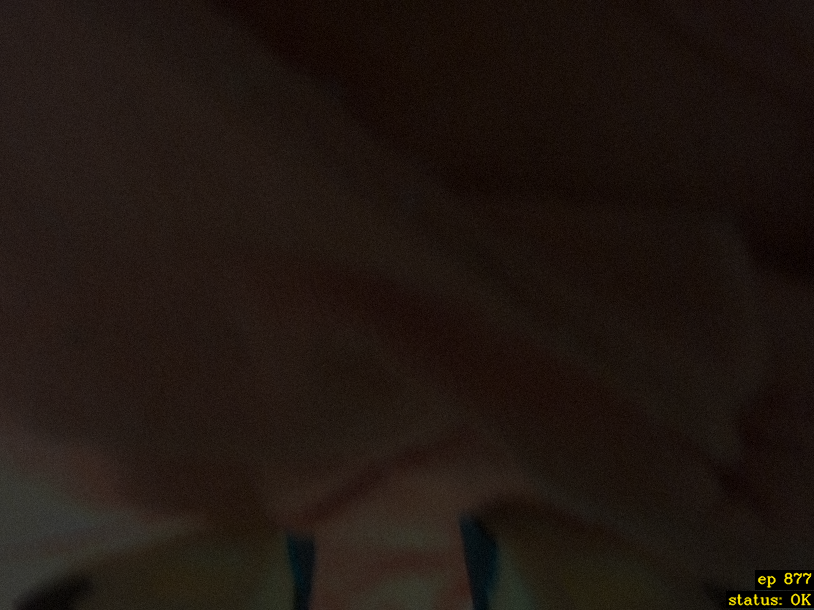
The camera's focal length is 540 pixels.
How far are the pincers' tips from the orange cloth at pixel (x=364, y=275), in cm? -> 5.3
